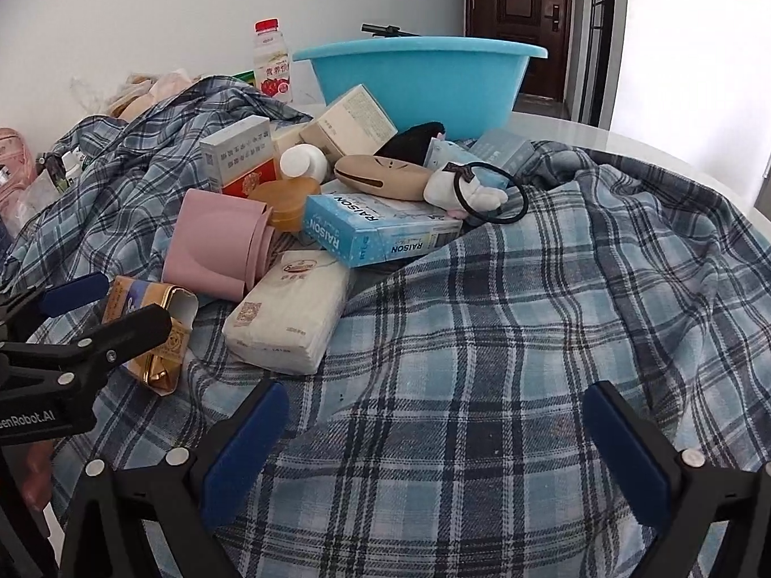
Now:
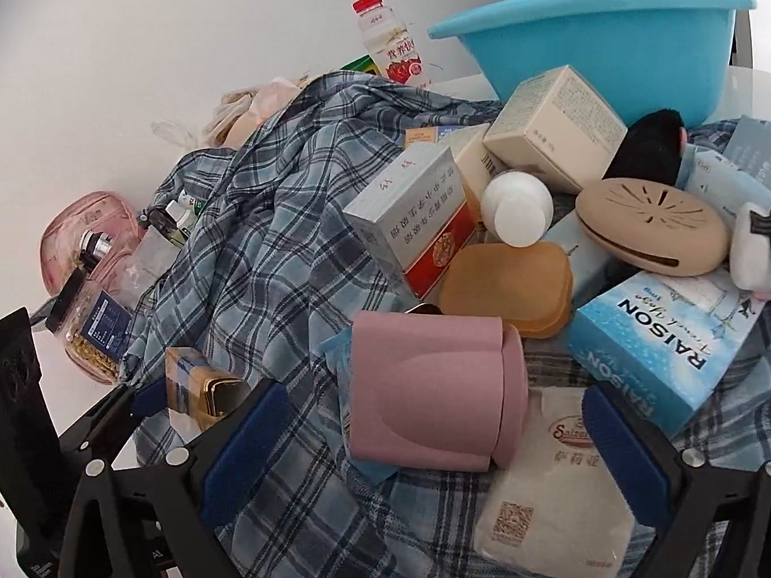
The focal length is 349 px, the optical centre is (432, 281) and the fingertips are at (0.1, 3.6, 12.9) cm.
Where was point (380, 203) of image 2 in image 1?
[219, 138]
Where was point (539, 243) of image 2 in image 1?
[303, 176]
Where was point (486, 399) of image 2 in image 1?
[242, 238]
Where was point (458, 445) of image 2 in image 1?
[225, 269]
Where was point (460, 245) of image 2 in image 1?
[261, 182]
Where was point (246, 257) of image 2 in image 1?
[119, 198]
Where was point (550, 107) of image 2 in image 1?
[340, 107]
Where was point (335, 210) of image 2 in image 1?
[192, 169]
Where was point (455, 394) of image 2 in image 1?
[228, 233]
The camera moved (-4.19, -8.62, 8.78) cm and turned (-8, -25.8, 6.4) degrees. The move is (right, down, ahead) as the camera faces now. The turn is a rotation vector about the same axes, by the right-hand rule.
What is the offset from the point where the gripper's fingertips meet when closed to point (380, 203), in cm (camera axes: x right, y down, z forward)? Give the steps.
In image 1: (219, 138)
Lens distortion: too large to triangulate
Estimated depth ~ 14.3 cm
Right of the camera = (x - centre x) * depth / focal length = (380 - 432) * 14.3 / 349 = -2.1 cm
Down from the camera = (y - centre y) * depth / focal length = (203 - 281) * 14.3 / 349 = -3.2 cm
From the fingertips = (right, down, depth) - fingertips = (-2.1, -3.2, 14.3) - (0.1, 3.6, 12.9) = (-2.2, -6.8, 1.4) cm
Would the fingertips close on that exact spot? no
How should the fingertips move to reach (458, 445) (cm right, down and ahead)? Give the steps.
In image 1: (225, 269)
Lens distortion: large, but it has little effect on this depth
Without the rotation = (225, 269) rotated by (8, 25.8, -6.4) degrees = (399, 236)
Disparity in y = 236 - 445 = -209 px
Pixels from centre = 236 - 281 = -45 px
Depth = (focal length * move down - pixels from centre * move ahead) / disparity = (349 * (-8.62) - (-45) * 8.78) / (-209) = (-3008.38 - (-395.1)) / (-209) = -2613.28 / (-209) = 12.5 cm
Right of the camera ~ 1.0 cm
Down from the camera ~ 6.4 cm
From the fingertips = (right, down, depth) - fingertips = (1.0, 6.4, 12.5) - (0.1, 3.6, 12.9) = (0.9, 2.8, -0.4) cm
Would the fingertips close on that exact spot? no
